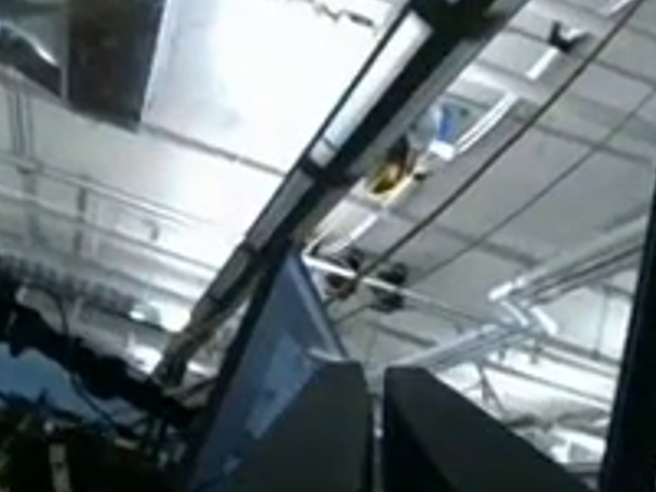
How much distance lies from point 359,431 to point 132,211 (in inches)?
188.47

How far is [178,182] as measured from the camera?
4.489m

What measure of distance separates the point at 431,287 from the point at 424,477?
15.701 feet

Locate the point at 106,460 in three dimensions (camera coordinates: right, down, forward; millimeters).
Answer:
(-131, 126, 623)

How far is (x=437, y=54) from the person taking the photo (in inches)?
96.79

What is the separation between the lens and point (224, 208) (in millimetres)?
4606

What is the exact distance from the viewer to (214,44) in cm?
349.1

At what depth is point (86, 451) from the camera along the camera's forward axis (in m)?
0.619

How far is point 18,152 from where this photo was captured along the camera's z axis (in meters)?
4.601

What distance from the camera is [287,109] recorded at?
3.752m

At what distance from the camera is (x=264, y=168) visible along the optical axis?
4.224m

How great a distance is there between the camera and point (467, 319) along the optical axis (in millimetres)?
4930

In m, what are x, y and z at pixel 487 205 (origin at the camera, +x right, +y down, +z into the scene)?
(0.594, -0.156, 4.056)

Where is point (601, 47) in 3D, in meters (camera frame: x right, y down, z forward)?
(0.742, -0.542, 2.921)
